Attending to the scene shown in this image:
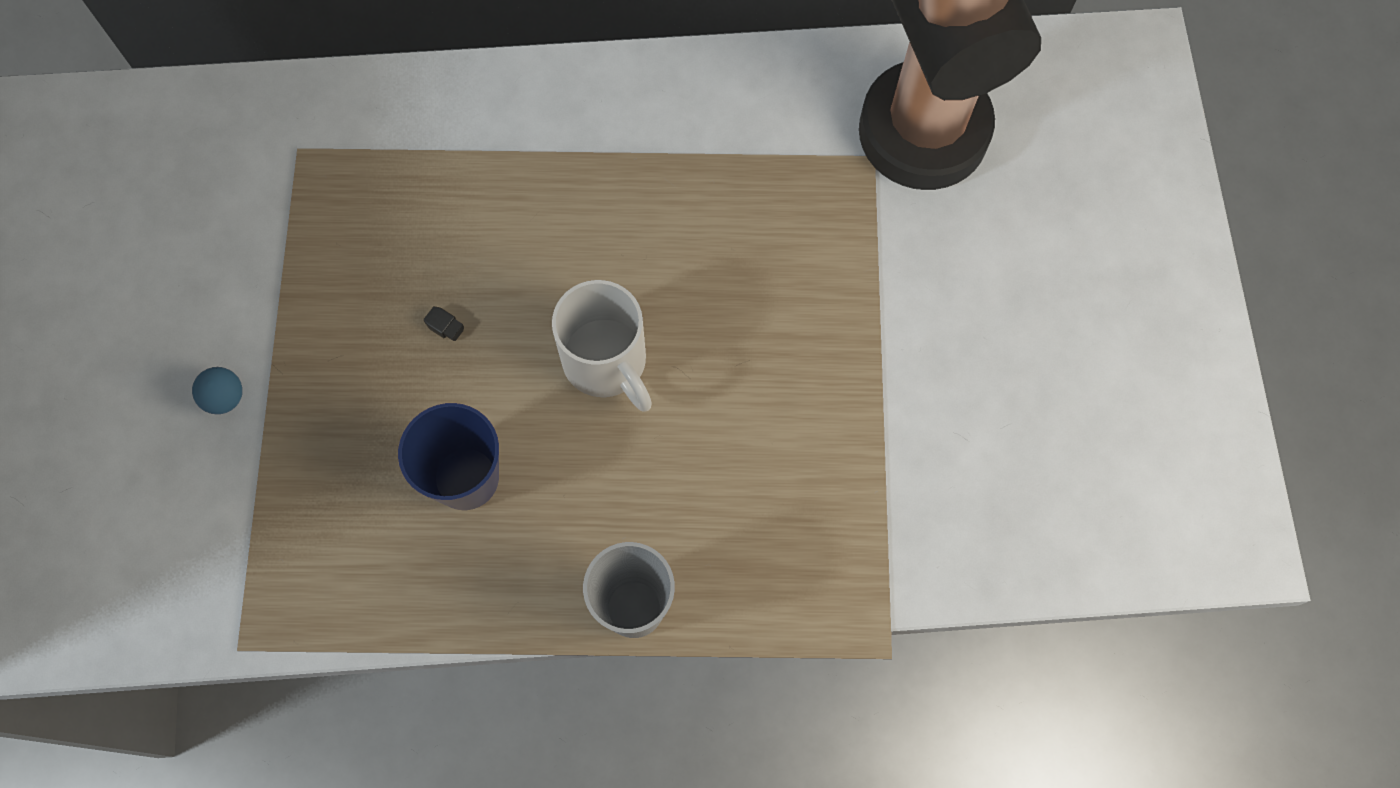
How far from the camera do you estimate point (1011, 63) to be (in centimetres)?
102.0

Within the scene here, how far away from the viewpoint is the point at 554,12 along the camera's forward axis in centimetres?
152.3

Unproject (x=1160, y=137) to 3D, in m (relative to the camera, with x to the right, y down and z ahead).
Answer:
(0.420, -0.234, 1.205)

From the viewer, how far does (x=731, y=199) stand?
1.18 m

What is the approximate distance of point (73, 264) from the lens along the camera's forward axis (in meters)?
1.16

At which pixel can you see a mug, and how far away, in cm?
[600, 335], 113.3 cm

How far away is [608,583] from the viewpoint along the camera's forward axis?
1.03m

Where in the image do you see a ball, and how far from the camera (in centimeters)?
(217,390), 108.2 centimeters

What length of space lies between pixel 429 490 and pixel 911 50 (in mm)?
523

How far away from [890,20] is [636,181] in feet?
1.83

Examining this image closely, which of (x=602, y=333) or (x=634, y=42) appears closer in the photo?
(x=602, y=333)

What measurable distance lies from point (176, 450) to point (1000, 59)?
0.74 meters

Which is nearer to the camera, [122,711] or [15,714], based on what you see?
[15,714]

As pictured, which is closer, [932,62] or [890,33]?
[932,62]

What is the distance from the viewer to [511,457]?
3.617 ft

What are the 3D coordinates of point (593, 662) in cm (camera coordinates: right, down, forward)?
(-13.3, 33.5, 164.7)

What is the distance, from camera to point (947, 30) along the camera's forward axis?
983 mm

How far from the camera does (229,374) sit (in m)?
1.09

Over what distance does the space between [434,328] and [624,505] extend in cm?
22.3
